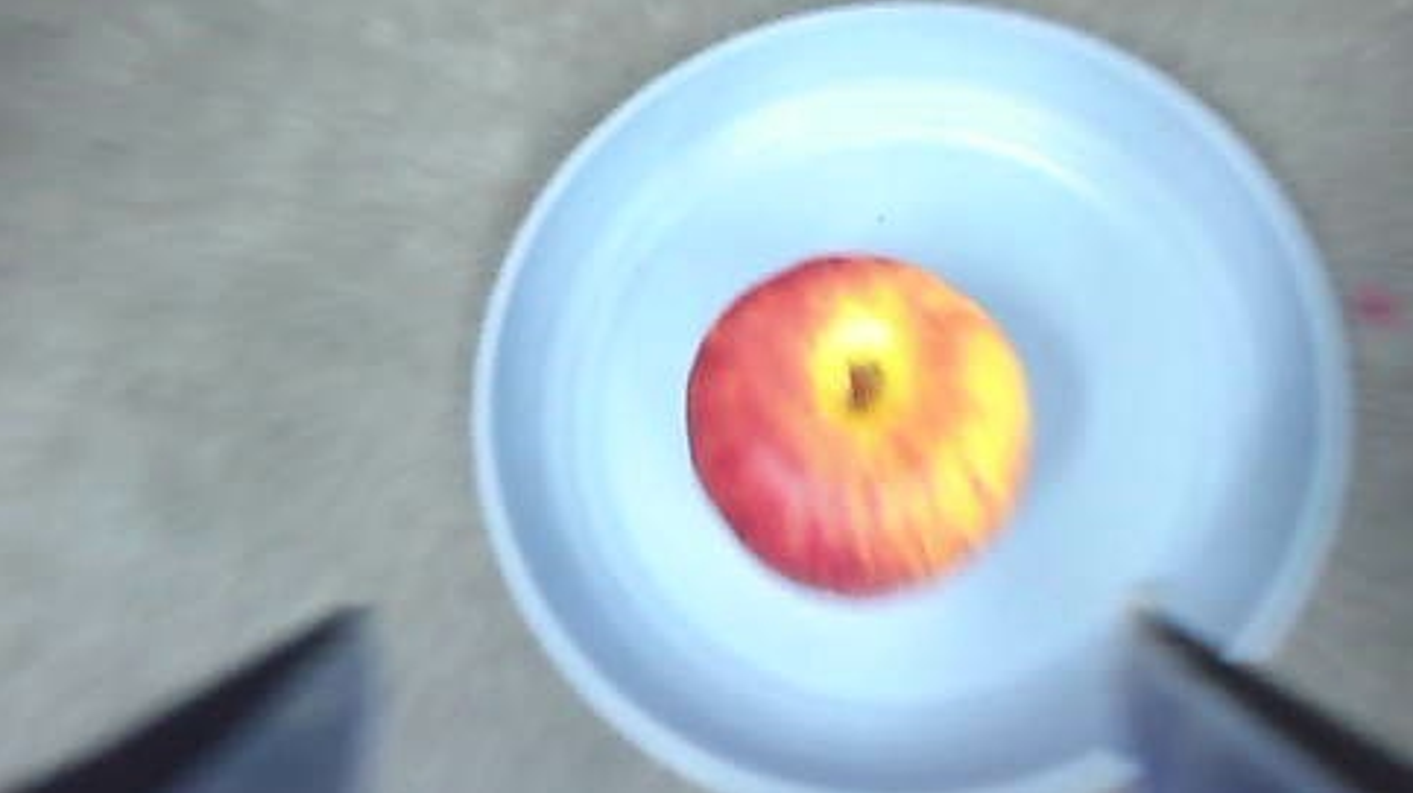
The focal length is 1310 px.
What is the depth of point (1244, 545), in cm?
30.2
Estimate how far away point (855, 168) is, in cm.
34.7
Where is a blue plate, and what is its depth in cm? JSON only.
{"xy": [984, 147], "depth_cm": 34.3}
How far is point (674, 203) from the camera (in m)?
0.340
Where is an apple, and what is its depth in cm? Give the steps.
Location: (861, 419)
Edges: (688, 424), (1028, 424)
Span in pixels = 1028 - 688 = 340 px
Real span ≈ 6.9 cm
Depth = focal length × real span / span in pixels = 1310 × 6.9 / 340 = 26.6 cm
